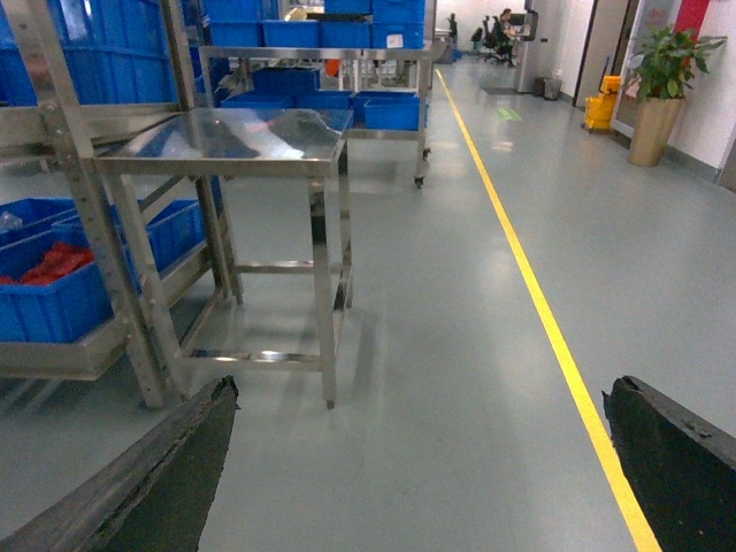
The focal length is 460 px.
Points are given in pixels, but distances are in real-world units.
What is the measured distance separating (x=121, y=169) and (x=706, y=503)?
118.0 centimetres

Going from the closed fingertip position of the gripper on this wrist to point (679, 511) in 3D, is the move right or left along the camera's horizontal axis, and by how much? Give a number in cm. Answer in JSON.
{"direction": "right", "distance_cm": 4.4}

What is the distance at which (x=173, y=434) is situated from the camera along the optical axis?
78 millimetres

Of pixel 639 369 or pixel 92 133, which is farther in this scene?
pixel 639 369

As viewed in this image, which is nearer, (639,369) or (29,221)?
(639,369)

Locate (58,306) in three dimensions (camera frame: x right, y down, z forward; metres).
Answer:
(-0.754, 0.047, 1.088)

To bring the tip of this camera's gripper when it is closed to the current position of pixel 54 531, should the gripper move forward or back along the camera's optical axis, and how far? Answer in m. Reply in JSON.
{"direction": "back", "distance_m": 0.041}

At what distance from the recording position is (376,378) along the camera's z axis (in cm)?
154.5

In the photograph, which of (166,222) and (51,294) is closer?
(51,294)

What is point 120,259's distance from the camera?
115.2 centimetres

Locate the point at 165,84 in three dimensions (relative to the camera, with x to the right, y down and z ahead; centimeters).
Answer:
(-69.5, -66.6, 150.9)

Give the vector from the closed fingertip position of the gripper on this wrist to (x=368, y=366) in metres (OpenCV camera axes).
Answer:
(-0.036, 0.254, 1.503)

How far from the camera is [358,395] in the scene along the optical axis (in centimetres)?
147.9

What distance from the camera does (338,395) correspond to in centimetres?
147.9

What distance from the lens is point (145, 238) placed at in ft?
3.807

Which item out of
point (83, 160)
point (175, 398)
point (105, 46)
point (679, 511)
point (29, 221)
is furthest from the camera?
point (29, 221)

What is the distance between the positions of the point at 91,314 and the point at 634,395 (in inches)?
53.71

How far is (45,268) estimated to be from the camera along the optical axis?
1.369 meters

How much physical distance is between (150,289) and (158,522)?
4.236 feet

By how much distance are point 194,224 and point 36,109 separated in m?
0.887

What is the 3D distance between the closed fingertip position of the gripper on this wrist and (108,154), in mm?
1185

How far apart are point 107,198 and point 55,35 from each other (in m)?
0.347

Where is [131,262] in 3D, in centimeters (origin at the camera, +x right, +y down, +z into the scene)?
(-65.6, -6.4, 123.3)

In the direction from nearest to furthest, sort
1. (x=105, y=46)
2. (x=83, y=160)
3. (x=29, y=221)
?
1. (x=83, y=160)
2. (x=105, y=46)
3. (x=29, y=221)

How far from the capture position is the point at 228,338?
1.733m

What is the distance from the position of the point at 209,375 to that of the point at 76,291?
1.758ft

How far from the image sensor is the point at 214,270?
187.0cm
